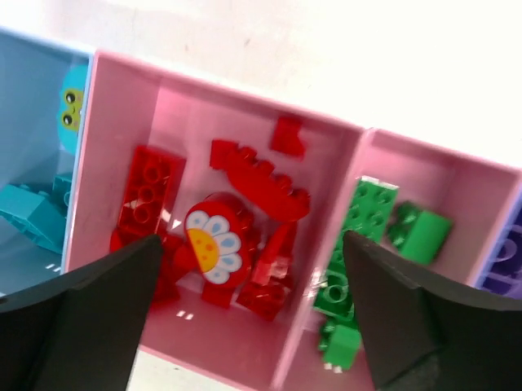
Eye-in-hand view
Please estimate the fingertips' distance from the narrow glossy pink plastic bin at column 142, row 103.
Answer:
13.3 centimeters
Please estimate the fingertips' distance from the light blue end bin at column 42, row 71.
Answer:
19.2 centimeters
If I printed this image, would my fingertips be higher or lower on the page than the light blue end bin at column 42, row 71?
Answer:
lower
